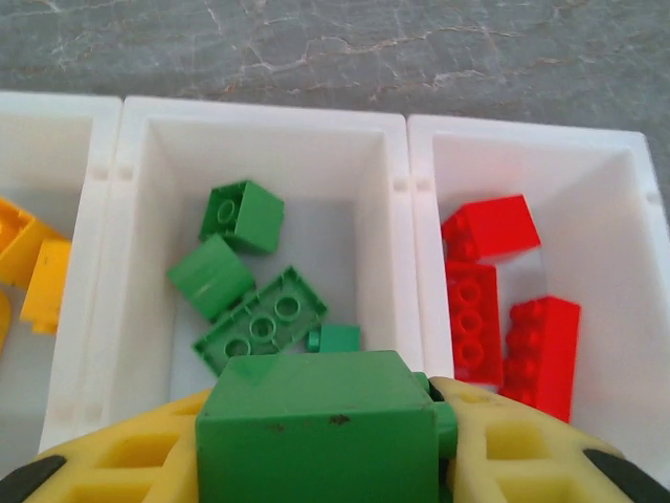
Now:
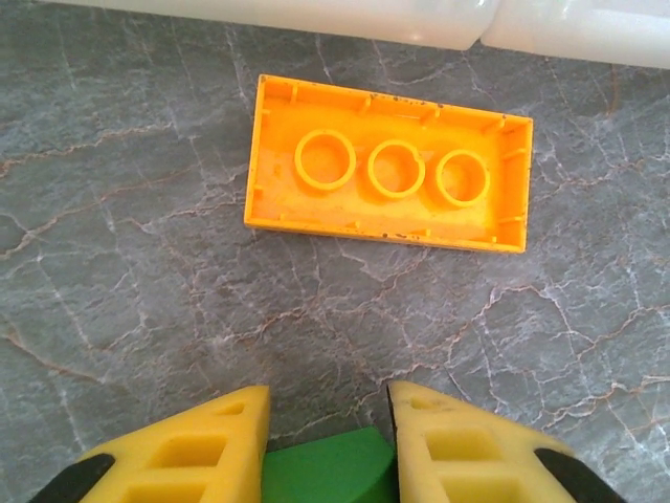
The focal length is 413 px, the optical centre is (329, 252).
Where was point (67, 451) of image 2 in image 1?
out of view
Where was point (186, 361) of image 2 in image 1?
out of view
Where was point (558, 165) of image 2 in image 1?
out of view
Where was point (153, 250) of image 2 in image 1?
out of view
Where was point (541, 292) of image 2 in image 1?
out of view
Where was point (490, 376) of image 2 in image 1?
out of view
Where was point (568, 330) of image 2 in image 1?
out of view
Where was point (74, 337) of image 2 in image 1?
out of view
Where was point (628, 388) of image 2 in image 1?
out of view
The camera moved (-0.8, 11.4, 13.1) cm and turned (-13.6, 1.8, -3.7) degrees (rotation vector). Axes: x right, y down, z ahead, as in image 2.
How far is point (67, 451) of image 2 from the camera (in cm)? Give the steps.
Match in image 1: out of view, so can't triangulate
Depth by eye ≈ 9.0 cm
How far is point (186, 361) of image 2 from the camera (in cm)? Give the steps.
Match in image 1: out of view, so can't triangulate
Depth by eye ≈ 9.4 cm
